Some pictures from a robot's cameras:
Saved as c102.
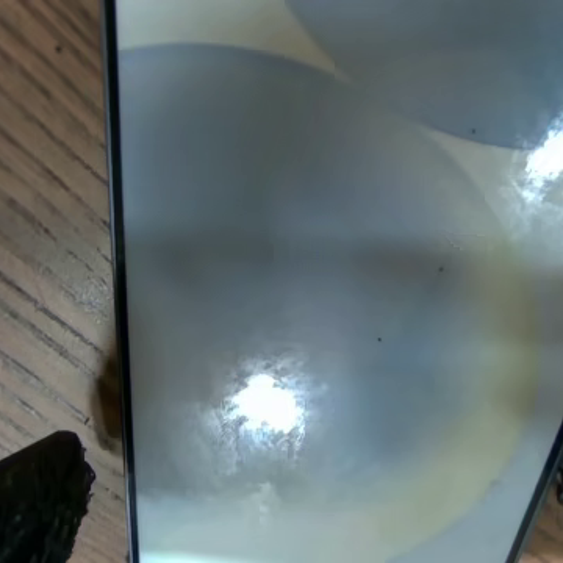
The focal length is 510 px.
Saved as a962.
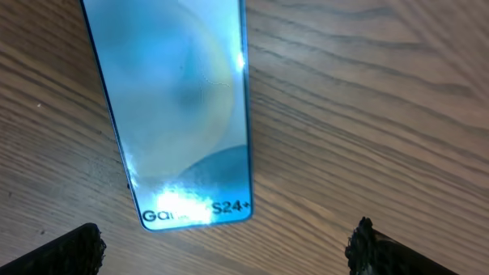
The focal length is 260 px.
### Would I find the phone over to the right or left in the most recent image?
left

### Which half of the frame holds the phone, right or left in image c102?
right

